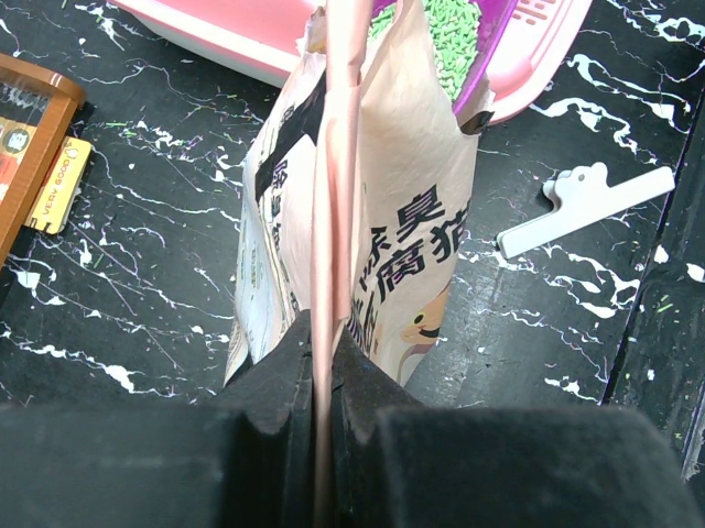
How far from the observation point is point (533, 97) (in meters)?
0.31

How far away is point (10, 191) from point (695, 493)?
22.19 inches

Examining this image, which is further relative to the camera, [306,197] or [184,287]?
[184,287]

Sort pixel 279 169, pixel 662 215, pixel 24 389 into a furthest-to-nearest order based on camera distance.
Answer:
pixel 662 215 → pixel 24 389 → pixel 279 169

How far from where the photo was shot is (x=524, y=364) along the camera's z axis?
36.8 centimetres

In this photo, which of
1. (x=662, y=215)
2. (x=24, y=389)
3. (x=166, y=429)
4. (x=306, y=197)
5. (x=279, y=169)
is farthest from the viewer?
(x=662, y=215)

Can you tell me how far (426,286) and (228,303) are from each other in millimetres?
192

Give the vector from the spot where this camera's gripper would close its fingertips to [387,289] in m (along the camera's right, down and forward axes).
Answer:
(0.025, -0.008, 0.063)

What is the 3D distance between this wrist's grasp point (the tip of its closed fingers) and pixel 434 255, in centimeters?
8.2

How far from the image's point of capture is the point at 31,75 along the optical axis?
1.154 feet

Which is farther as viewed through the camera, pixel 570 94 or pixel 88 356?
pixel 570 94

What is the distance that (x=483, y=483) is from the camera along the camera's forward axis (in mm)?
30

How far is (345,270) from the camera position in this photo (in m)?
0.10

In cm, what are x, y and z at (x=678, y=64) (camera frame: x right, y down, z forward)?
(27.4, -16.9, 41.2)

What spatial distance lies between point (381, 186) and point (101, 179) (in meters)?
0.31

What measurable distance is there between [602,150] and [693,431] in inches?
8.94

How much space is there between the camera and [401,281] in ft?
0.70

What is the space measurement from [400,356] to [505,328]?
5.26 inches

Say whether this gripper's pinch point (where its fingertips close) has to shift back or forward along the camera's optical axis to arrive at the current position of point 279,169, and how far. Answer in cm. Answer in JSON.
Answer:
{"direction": "forward", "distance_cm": 2.7}

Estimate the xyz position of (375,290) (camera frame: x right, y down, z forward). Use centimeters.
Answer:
(0.9, 1.1, 20.1)

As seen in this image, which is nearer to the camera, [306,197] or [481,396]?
[306,197]

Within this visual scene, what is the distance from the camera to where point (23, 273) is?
1.200ft

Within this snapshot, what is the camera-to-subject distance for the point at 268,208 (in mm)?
181

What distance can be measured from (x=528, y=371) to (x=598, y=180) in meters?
0.16

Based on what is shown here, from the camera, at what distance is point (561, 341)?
1.219 feet

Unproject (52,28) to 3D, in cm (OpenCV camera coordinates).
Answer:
(-26.2, -20.7, 40.1)

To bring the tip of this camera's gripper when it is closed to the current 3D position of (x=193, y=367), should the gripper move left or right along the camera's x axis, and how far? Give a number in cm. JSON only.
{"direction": "left", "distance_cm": 11.3}
